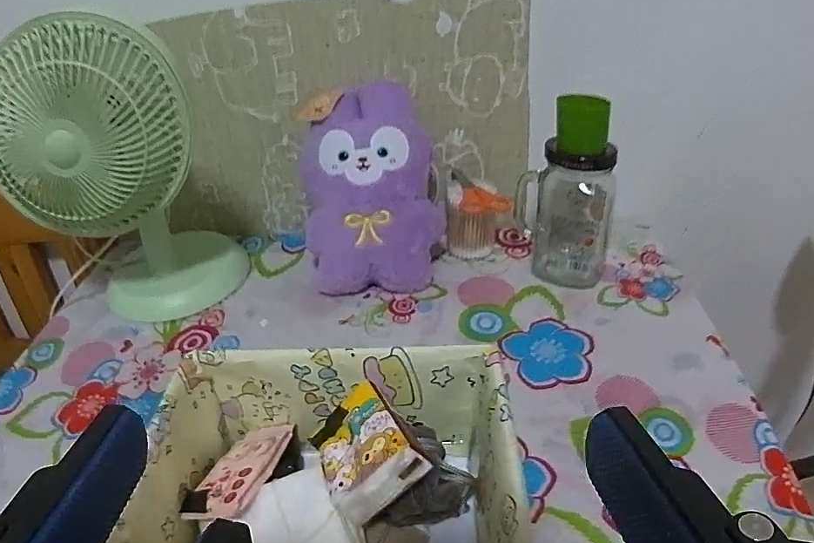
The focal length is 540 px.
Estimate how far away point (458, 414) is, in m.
0.327
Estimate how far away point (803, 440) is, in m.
0.858
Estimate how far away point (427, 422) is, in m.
0.330
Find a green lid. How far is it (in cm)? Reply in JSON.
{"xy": [582, 125], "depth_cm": 44.3}
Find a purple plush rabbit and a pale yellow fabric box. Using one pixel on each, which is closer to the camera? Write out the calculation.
Purple plush rabbit: pixel (372, 193), depth: about 51.4 cm
Pale yellow fabric box: pixel (490, 445), depth: about 26.6 cm
Compare the depths: 26.6 < 51.4
Closer to the camera: pale yellow fabric box
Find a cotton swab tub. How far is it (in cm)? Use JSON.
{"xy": [474, 218], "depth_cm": 55.3}
